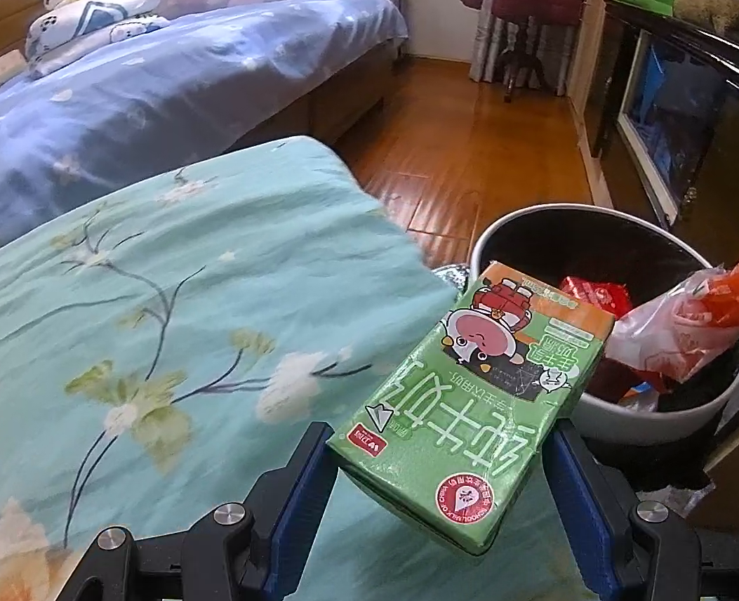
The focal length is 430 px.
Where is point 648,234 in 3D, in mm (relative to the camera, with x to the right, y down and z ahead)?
(216, -55, 285)

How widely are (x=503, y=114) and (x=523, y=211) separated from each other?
64.04 inches

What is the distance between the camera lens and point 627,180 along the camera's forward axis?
0.82 metres

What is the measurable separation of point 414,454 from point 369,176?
1.23 m

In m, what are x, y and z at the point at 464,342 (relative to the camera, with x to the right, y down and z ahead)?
(0.027, 0.012, 0.120)

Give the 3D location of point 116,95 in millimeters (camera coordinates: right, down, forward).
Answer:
(-376, -290, 493)

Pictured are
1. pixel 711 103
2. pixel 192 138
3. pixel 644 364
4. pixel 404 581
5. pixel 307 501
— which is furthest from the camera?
pixel 192 138

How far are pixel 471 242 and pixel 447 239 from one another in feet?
0.20

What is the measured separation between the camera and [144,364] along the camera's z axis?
0.19m

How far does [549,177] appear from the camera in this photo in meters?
1.27

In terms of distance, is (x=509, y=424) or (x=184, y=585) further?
(x=509, y=424)

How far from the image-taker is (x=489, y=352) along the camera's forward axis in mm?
117

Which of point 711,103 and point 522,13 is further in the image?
point 522,13

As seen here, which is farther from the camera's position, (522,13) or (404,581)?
(522,13)

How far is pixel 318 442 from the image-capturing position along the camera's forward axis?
0.10 metres

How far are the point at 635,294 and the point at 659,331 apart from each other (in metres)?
0.17

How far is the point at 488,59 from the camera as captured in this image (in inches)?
76.97

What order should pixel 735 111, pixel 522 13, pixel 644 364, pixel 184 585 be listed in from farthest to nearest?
1. pixel 522 13
2. pixel 735 111
3. pixel 644 364
4. pixel 184 585

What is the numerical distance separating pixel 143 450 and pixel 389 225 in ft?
0.60

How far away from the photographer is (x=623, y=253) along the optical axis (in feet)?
0.99

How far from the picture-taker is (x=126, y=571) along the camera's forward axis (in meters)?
0.06

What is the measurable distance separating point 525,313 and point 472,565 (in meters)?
0.09

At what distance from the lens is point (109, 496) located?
143mm
